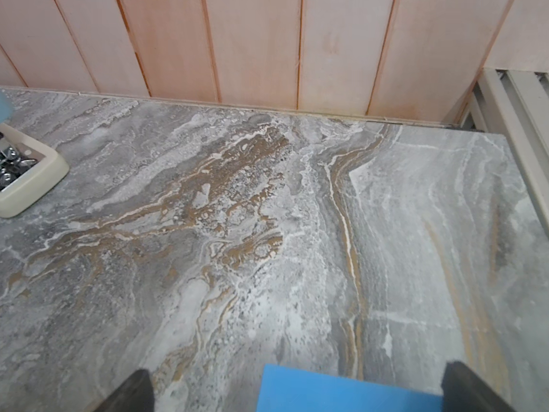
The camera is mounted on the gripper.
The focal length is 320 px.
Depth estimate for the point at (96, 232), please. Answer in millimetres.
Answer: roughly 169 mm
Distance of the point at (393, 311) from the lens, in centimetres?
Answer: roughly 14.1 cm
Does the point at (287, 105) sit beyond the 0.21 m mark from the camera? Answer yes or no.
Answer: yes
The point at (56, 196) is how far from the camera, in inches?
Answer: roughly 7.2 in
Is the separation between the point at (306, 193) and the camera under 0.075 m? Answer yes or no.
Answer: no
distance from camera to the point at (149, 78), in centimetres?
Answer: roughly 29.5 cm
